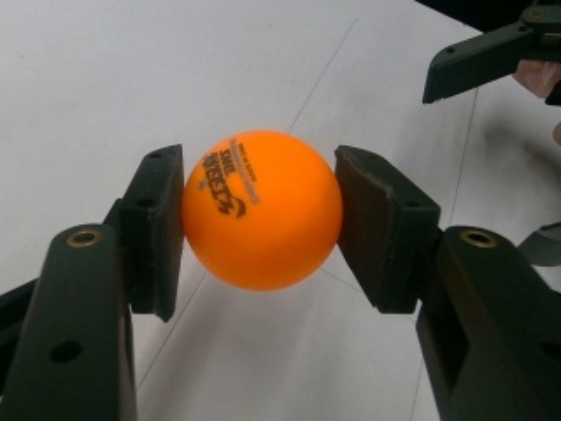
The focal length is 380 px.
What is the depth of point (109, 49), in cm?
19.7
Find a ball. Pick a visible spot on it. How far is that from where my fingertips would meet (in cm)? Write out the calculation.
Where the fingertips would meet: at (251, 194), depth ≈ 10.8 cm
Ball: at (262, 211), depth ≈ 7.7 cm
Ahead = object depth - fingertip depth = 7.7 - 10.8 = -3.1 cm
Right of the fingertips ≈ 0.1 cm
Down from the fingertips ≈ 0.5 cm
Straight-line distance = √(ahead² + right² + down²) = √((-3.1)² + 0.1² + 0.5²) = 3.1 cm
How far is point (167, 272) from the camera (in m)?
0.087
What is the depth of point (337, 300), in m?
0.156
